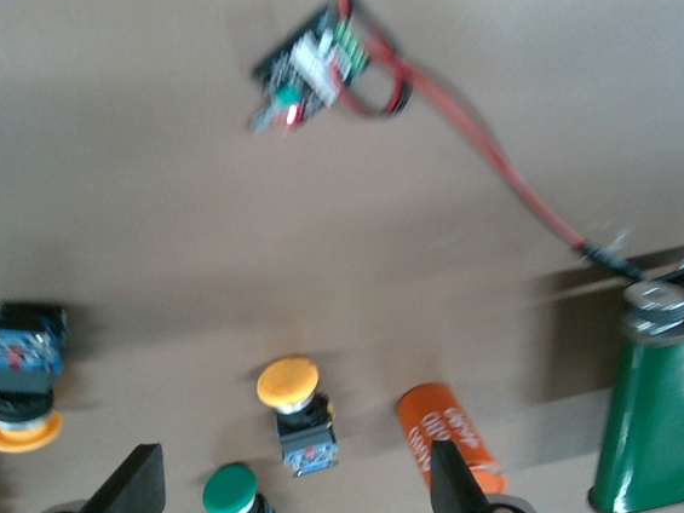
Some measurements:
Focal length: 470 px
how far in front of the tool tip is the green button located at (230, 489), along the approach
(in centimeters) About 15.0 cm.
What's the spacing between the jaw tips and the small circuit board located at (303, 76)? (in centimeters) About 17.1 cm.
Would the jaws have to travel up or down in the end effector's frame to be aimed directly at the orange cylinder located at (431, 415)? Down.
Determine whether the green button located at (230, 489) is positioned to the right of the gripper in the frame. No.
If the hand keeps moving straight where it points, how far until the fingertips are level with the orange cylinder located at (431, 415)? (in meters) About 0.145 m.
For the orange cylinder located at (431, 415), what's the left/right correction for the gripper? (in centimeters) Right 7.8 cm.
